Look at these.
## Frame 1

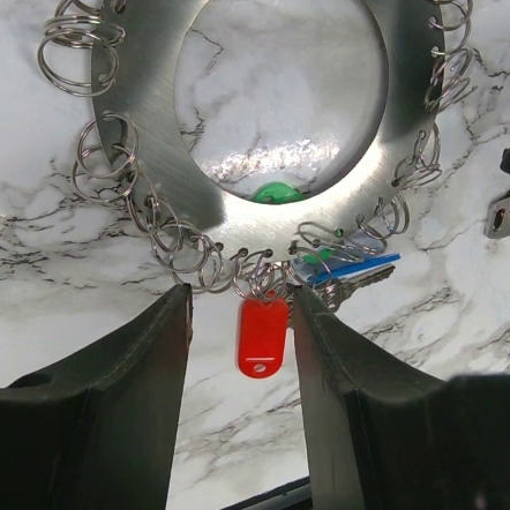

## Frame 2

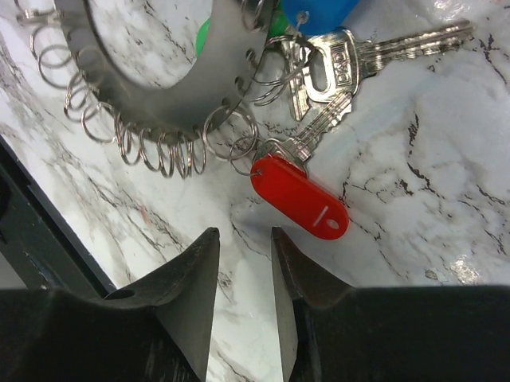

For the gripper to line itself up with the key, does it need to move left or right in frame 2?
right
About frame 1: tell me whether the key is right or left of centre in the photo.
right
